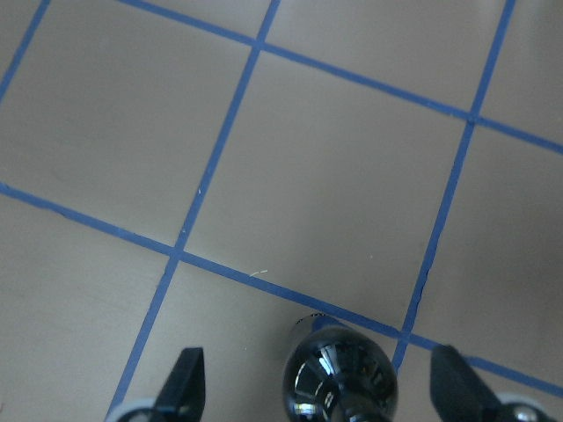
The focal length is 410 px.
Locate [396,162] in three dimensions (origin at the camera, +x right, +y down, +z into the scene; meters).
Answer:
(0.116, -0.050, 0.427)

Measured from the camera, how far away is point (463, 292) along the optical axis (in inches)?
16.03

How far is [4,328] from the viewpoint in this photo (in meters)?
0.40

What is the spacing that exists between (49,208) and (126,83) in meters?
0.15

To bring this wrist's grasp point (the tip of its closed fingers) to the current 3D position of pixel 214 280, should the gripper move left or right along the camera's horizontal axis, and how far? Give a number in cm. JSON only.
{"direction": "left", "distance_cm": 8.3}

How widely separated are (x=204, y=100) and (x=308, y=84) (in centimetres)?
11.3

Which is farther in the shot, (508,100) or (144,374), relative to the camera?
(508,100)

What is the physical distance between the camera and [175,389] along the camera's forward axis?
118 millimetres

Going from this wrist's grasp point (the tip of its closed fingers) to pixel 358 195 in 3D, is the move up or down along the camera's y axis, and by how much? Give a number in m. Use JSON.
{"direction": "up", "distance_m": 0.074}

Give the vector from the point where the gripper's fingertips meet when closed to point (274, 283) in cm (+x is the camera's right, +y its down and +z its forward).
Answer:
(-2.3, 1.5, 24.7)

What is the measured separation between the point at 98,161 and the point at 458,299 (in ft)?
1.29

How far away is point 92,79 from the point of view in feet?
1.44

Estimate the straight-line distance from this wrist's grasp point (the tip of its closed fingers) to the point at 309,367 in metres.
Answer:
0.09

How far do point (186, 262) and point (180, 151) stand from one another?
11.6 cm

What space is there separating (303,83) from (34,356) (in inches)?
15.27

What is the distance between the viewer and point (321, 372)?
0.24m

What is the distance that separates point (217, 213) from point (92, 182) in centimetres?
13.4

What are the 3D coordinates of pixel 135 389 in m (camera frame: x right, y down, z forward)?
(-0.144, 0.173, 0.391)

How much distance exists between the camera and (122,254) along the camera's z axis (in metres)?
0.41

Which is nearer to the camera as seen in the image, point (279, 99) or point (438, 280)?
point (438, 280)

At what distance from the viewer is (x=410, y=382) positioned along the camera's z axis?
0.39m

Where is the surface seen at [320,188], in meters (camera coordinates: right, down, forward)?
(0.037, -0.022, 0.422)

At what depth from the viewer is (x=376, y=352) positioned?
0.25 metres

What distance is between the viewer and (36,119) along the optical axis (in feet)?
1.41
